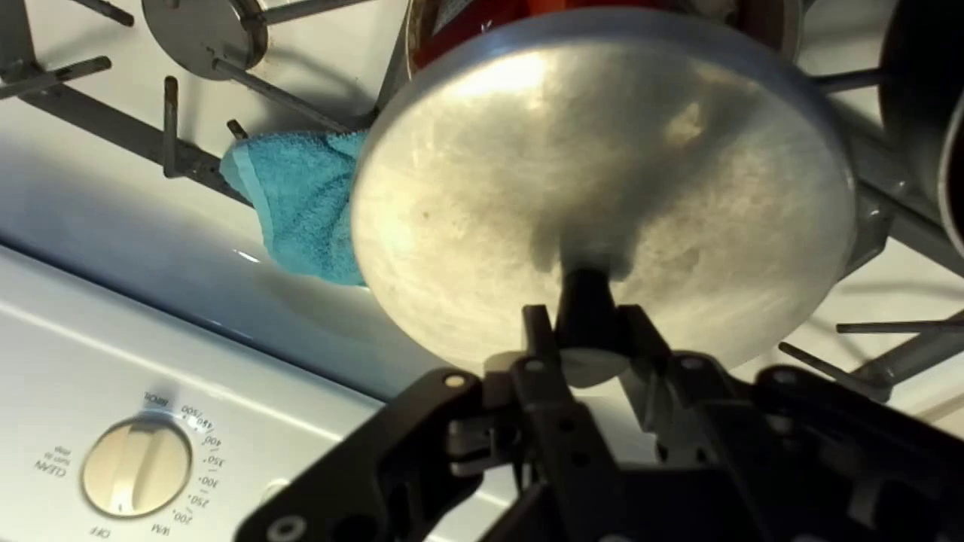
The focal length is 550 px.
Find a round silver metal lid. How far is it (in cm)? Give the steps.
Pixel: (602, 174)
Edges: (352, 192), (856, 185)
Size in pixels = sqrt((856 - 352)^2 + (192 - 185)^2) = 504 px
Real size ≈ 13.4 cm
Distance = focal length * real size / size in pixels = 550 * 13.4 / 504 = 14.6 cm
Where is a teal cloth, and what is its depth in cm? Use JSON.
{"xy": [304, 204], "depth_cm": 35.4}
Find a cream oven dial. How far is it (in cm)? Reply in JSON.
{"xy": [137, 466], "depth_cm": 30.3}
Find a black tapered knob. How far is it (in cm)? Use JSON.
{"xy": [586, 297], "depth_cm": 15.8}
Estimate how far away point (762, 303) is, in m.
0.17
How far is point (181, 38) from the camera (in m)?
0.33
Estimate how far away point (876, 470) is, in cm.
10.1
